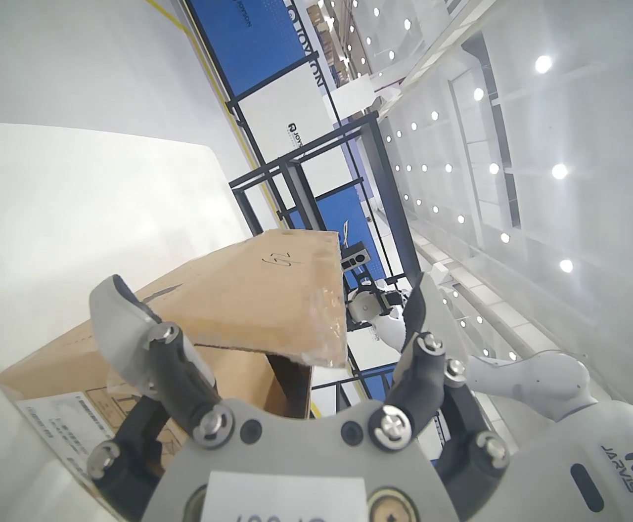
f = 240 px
In this picture, how far from the camera is the point at (160, 251)? Give it in meters.
0.37 m
Work out whether the point at (345, 218) or the point at (529, 265) is the more distant one.
the point at (529, 265)
Compare the point at (161, 169) with the point at (195, 140): which one is closer to the camera?
the point at (161, 169)
Say which is more distant from the camera: the point at (521, 318) or the point at (203, 28).
the point at (521, 318)
Distance between the point at (345, 218) and the point at (529, 265) please
Give it in meters.
3.92 m
how far is the point at (203, 28) from the point at (195, 140) in real life
Give it in meters.
1.71 m
Judging from the image, how far is the point at (521, 318) from the point at (160, 251)? Give it in meters.
6.09 m
